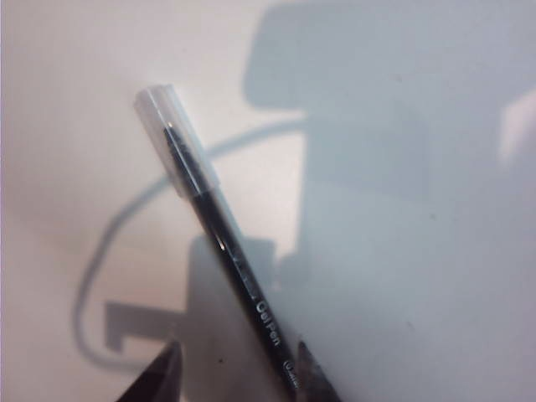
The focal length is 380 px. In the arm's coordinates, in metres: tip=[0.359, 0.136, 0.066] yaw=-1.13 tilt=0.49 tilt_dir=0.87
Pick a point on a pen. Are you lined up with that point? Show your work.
Pen: pixel (193, 176)
Where the gripper would land: (265, 305)
Error right in the picture ~ -0.025 m
Error up in the picture ~ 0.041 m
Picture right, in the arm's axes = (cos(yaw), sin(yaw)) = (cos(-1.13), sin(-1.13)) = (0.427, -0.904)
Picture up, in the arm's axes = (-sin(yaw), cos(yaw)) = (0.904, 0.427)
Move = error right * picture right + error up * picture up = -0.025 * (0.427, -0.904) + 0.041 * (0.904, 0.427) = (0.026, 0.040) m
Target = tip + move = (0.359, 0.136) + (0.026, 0.040) = (0.385, 0.176) m
Distance to move = sqrt(0.026**2 + 0.040**2) = 0.048 m
Lined up (within 0.02 m)? 0.048 >= 0.02, so no
